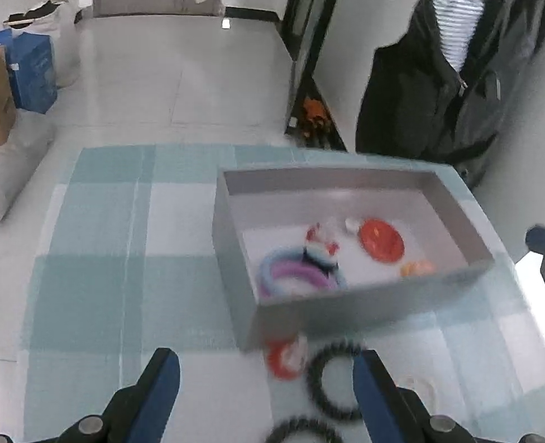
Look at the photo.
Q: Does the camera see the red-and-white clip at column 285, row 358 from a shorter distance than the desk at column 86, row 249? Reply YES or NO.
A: YES
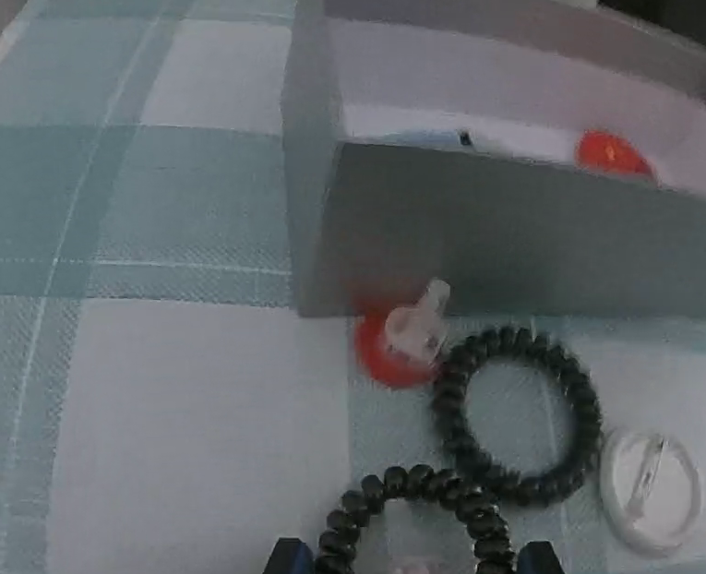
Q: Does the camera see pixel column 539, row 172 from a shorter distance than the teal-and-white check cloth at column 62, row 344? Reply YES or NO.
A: YES
